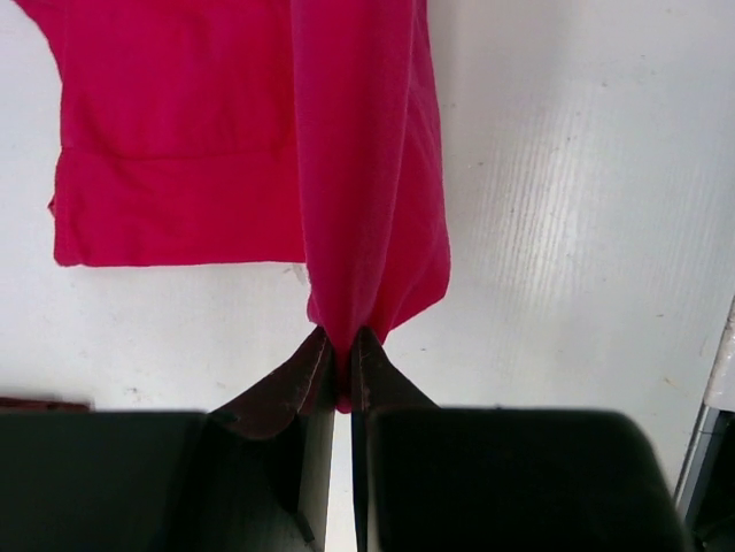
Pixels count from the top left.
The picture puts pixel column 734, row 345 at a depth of 294 mm.
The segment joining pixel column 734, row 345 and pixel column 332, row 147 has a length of 314 mm.
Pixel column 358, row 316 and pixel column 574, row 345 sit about 223 mm from each other.
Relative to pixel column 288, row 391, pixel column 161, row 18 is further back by 182 mm.
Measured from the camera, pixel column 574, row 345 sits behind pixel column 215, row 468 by 260 mm.
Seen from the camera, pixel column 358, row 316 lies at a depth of 139 mm.
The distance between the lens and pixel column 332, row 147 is 130 mm.
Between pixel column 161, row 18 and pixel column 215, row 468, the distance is 309 mm.
